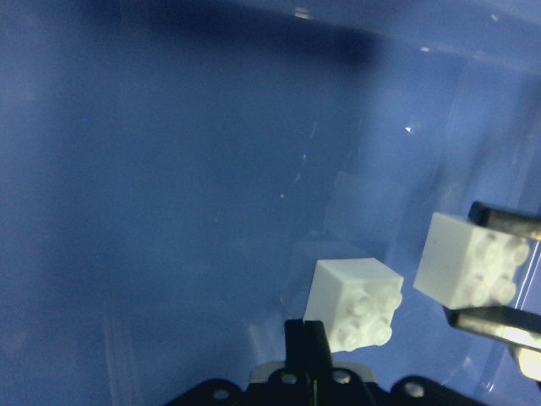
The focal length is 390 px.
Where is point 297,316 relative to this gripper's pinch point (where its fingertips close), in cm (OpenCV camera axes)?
(-0.2, -0.9, 0.9)

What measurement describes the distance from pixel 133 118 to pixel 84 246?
0.137ft

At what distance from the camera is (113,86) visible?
10.9 cm

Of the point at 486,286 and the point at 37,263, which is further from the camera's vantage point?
the point at 486,286

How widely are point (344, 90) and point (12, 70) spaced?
10.2 centimetres

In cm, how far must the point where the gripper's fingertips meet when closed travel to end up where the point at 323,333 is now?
2.1

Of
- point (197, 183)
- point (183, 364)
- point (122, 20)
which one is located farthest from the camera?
point (183, 364)

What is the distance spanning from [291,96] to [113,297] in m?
0.090

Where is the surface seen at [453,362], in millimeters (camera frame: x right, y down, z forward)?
(111, 97, 241)

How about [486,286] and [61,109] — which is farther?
[486,286]

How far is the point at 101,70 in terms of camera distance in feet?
0.348

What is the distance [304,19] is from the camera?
0.413ft

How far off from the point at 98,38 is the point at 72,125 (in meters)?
0.024

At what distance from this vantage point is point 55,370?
12.7 cm

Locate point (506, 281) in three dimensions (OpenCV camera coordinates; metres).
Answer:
(0.099, 0.032, 0.165)

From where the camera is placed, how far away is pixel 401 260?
188 mm

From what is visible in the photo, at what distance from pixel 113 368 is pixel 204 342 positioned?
0.033 m

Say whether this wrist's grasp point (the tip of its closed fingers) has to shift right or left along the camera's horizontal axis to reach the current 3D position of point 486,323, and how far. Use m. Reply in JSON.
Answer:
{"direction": "right", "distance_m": 0.076}

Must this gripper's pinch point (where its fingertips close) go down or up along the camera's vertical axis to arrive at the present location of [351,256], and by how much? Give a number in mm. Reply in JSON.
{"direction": "up", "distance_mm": 35}

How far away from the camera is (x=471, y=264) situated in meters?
0.161

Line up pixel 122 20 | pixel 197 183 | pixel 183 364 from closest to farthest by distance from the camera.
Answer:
pixel 122 20
pixel 197 183
pixel 183 364

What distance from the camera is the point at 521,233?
0.148m

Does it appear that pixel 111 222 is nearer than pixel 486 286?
Yes

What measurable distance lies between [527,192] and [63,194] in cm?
22.8

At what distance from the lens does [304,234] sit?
15.6 centimetres

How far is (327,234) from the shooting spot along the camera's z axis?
0.162 meters

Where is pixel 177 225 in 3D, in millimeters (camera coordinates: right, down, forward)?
(-32, 7, 131)
